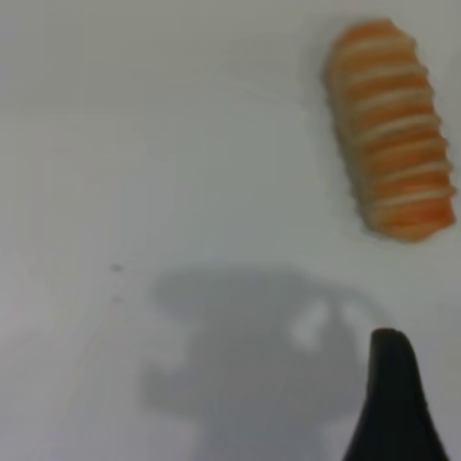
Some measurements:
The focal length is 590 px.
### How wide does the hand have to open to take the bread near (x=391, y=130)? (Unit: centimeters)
6.8 centimeters

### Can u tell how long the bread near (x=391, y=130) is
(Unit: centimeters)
14.8 centimeters

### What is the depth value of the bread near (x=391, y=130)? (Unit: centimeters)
36.6 centimeters

